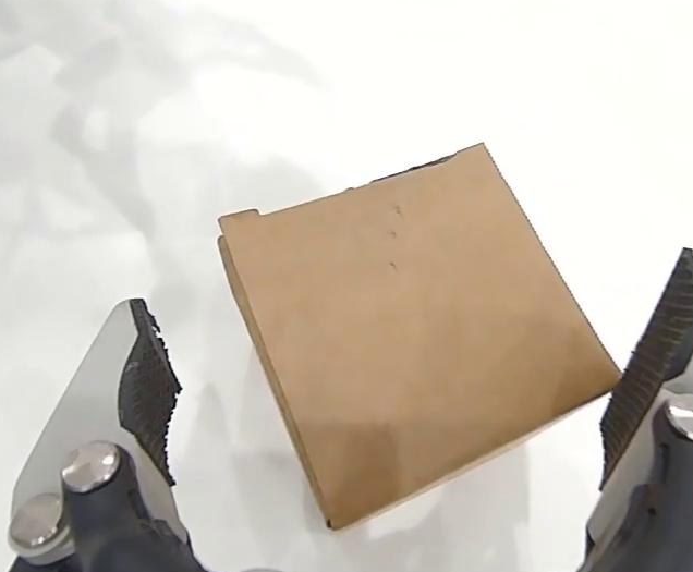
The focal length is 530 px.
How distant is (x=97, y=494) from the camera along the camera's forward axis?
7.9cm

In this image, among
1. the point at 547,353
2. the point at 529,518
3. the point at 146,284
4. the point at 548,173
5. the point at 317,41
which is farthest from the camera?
the point at 317,41

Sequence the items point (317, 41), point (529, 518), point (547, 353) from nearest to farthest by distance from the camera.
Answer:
1. point (547, 353)
2. point (529, 518)
3. point (317, 41)

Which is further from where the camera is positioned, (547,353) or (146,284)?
(146,284)

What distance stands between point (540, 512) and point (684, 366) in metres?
0.138

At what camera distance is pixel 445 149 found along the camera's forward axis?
0.875 feet

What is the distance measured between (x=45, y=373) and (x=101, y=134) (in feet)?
0.381

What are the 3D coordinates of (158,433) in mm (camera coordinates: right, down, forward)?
(-37, 28, 107)

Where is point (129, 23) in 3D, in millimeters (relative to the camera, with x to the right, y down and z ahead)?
(-120, -143, 296)

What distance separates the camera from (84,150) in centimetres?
25.8

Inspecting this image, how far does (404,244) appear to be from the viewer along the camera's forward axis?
133 millimetres

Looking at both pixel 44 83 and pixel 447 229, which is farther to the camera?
pixel 44 83

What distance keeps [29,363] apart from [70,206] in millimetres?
71

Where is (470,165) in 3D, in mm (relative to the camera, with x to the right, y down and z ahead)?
(33, -34, 145)

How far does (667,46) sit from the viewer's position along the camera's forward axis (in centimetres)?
31.1

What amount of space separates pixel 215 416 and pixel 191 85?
0.171m

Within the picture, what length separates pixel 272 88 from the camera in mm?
281

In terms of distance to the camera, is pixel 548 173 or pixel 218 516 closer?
pixel 218 516

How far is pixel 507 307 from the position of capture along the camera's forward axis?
12.7 cm

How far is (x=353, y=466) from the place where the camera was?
0.115 metres

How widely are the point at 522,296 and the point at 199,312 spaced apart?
0.142 meters

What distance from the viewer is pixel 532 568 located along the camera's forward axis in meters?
0.182

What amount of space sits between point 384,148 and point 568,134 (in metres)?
0.105
